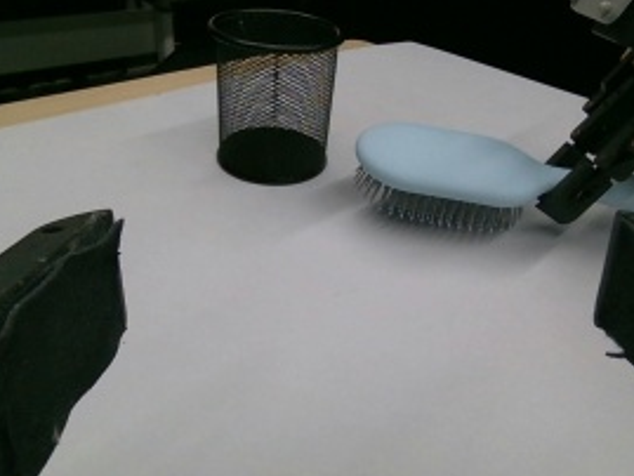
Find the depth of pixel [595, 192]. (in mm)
304 mm.
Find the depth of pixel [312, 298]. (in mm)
273 mm.
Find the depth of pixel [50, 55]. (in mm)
1576 mm.
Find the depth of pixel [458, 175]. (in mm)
314 mm.
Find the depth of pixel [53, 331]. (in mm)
70 mm.
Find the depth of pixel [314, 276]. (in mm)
287 mm.
